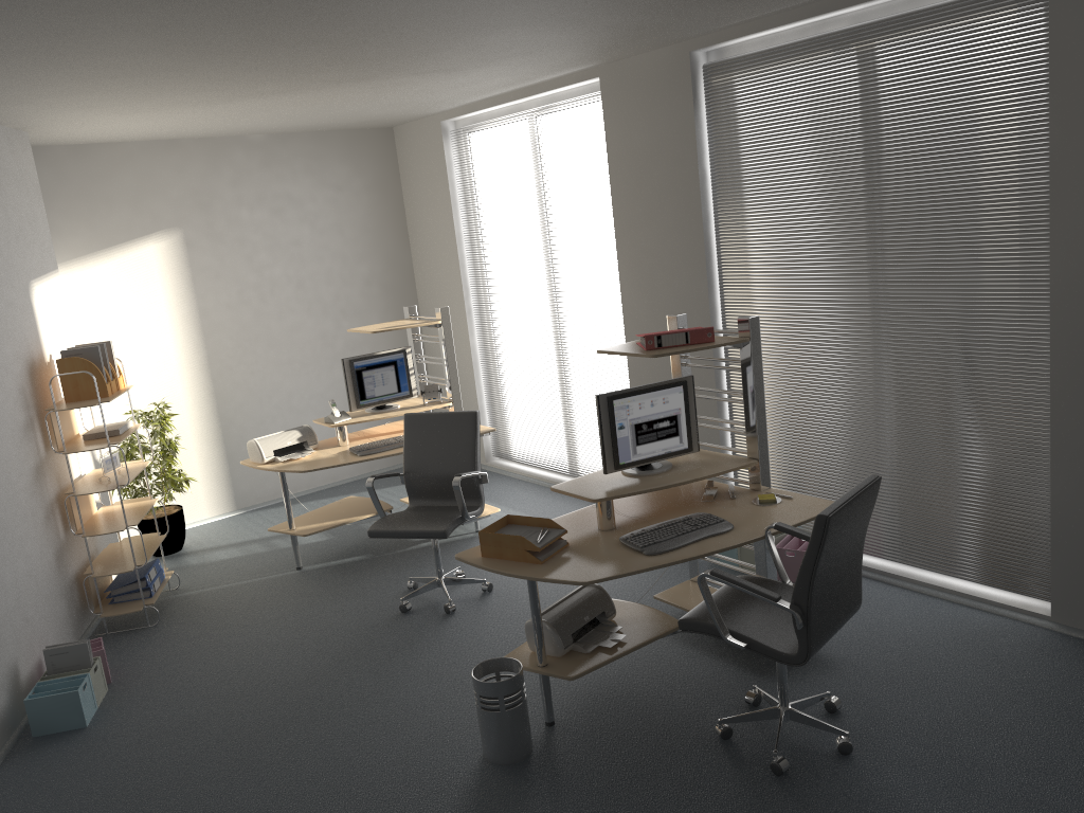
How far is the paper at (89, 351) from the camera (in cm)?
575.7
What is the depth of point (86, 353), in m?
5.49
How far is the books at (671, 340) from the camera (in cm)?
440.8
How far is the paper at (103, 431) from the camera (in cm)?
573.3
